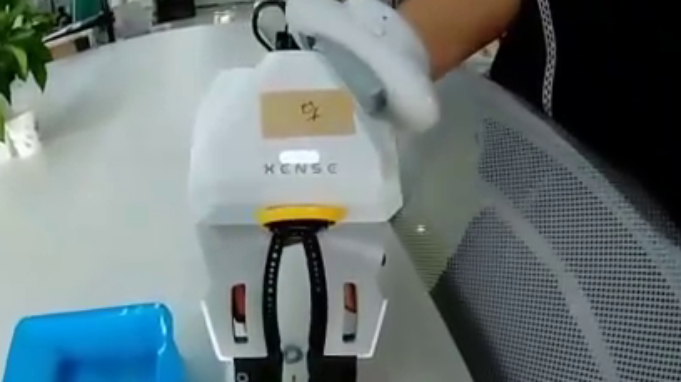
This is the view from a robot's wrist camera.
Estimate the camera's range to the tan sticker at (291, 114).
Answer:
Its depth is about 9.2 centimeters.
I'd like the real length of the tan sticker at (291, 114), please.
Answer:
It's about 2.5 centimeters long.
